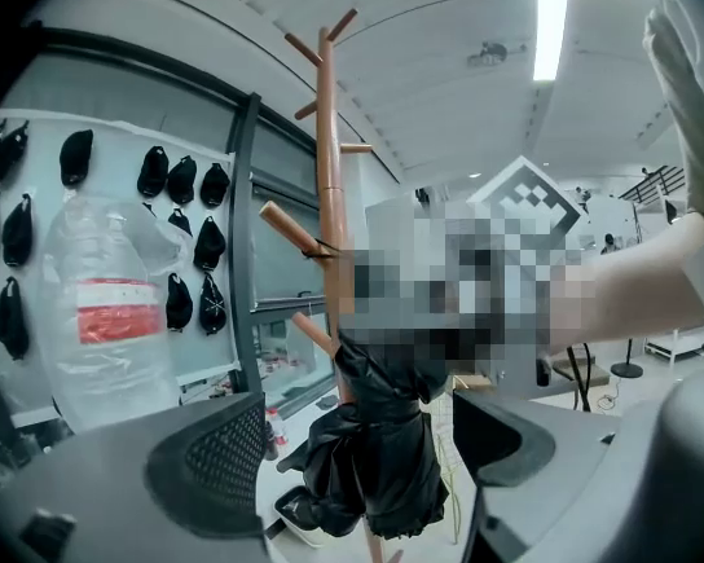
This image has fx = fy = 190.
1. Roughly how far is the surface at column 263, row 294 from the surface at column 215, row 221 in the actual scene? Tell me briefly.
Around 483 mm.
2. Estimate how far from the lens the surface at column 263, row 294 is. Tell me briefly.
I'd estimate 1117 mm.
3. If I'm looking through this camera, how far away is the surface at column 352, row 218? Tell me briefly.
The camera is 1691 mm from the surface at column 352, row 218.
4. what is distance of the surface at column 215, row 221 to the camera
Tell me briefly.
931 mm, roughly.
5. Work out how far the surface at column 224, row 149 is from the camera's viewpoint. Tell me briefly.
It's 1057 mm away.
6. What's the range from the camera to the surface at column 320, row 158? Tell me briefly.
That's 236 mm.
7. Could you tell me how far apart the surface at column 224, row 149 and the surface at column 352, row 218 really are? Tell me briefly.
It's about 1106 mm.
